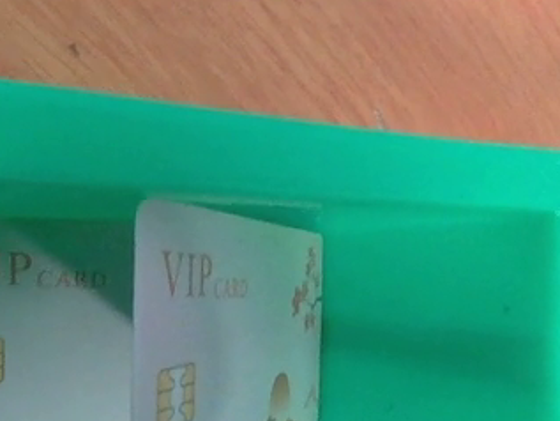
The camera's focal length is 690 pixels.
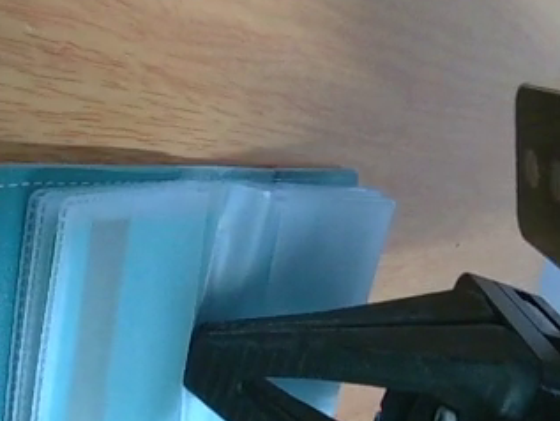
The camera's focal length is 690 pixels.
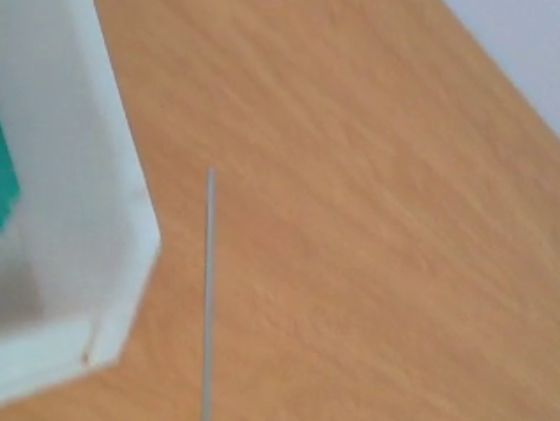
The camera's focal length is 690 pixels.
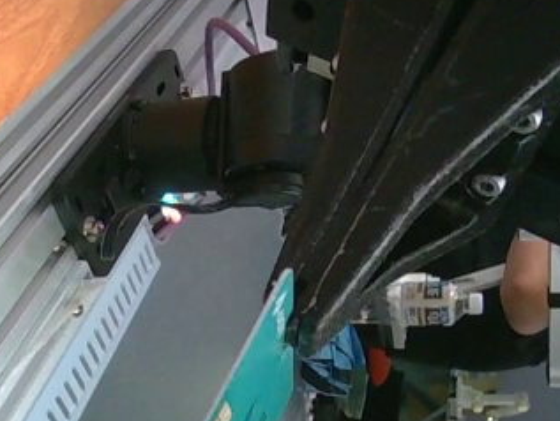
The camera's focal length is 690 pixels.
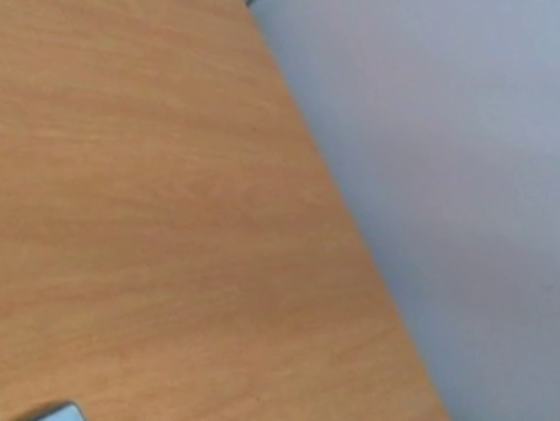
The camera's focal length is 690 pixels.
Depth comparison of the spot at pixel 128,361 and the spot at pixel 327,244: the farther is the spot at pixel 327,244.
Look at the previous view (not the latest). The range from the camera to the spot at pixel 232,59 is 0.687 m.
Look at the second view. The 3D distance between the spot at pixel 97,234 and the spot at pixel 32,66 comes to 0.033 m.
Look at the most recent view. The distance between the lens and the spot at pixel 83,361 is 0.462 m.
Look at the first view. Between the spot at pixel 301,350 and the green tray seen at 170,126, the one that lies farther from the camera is the spot at pixel 301,350.
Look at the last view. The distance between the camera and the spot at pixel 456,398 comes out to 0.853 m.
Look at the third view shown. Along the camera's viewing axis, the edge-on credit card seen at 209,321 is 0.336 m out.
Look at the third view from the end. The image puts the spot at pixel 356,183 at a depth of 0.454 m.
